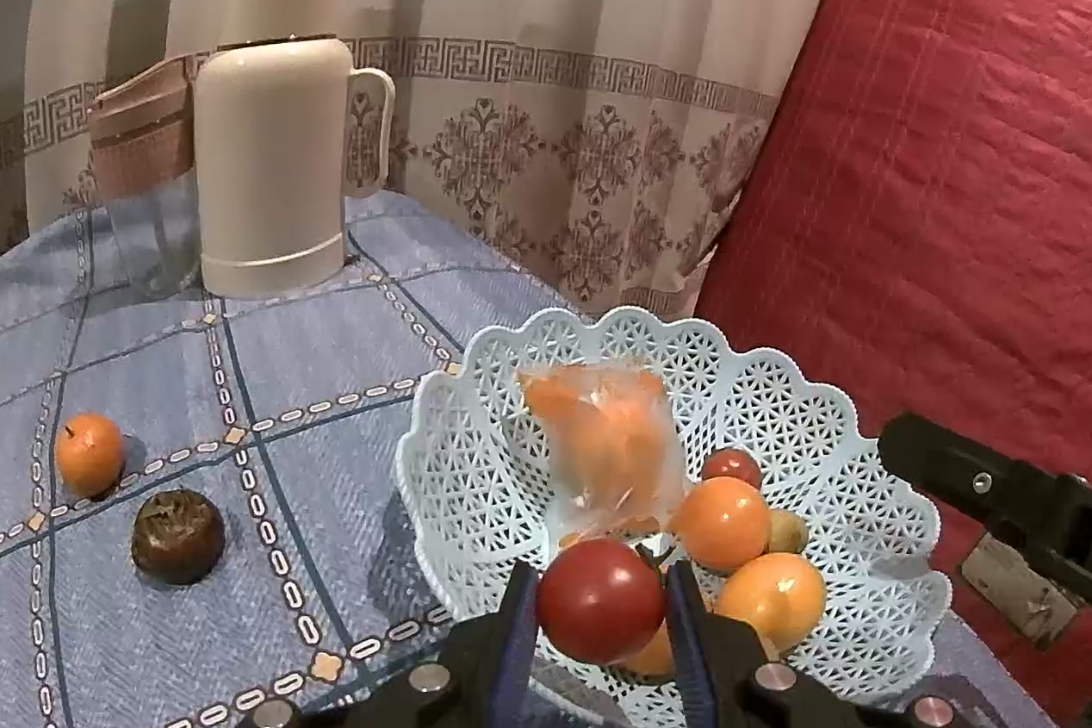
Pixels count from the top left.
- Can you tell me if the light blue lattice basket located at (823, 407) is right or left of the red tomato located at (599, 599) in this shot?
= right
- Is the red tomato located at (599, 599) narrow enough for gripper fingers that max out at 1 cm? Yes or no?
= No
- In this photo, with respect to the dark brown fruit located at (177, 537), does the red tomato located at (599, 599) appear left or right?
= right
